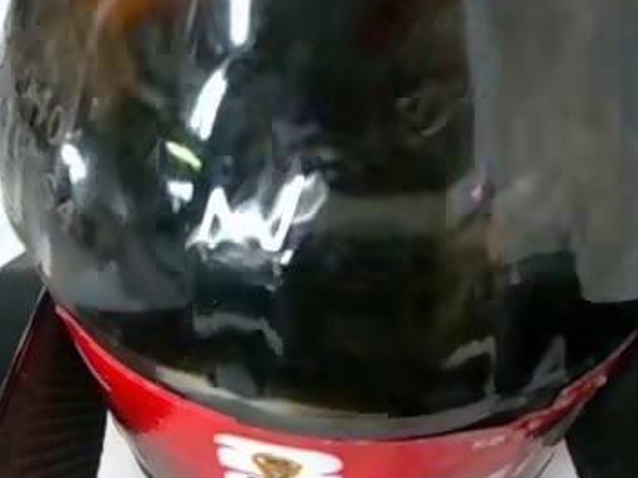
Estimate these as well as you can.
distance camera the point at [618, 386]
Measure in centimeters.
Roughly 7.7 cm.
Please report the distance between the lens and the point at [272, 424]. Measure in centimeters.
Roughly 5.8 cm from the viewpoint.
Work out how far the point at [615, 444] is from the camera's viewpoint. Measure in centimeters.
That's 7.9 cm.
Depth to the point at [606, 449], please. Measure in centimeters.
Estimated at 8.0 cm.
